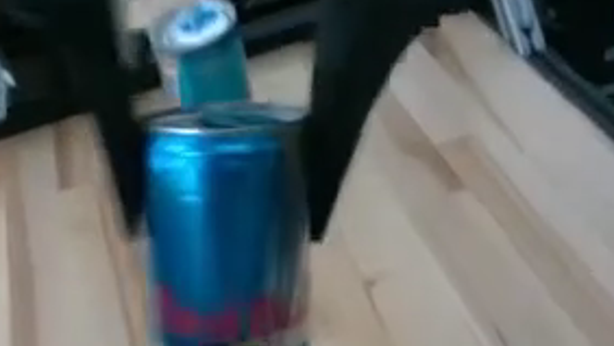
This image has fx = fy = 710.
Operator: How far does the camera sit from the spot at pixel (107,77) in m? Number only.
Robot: 0.191
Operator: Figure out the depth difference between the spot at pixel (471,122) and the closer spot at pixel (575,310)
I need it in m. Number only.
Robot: 0.127
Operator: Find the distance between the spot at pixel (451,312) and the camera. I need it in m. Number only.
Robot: 0.408
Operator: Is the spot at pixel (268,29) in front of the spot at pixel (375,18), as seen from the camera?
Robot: No
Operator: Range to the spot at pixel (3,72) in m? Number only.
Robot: 0.608
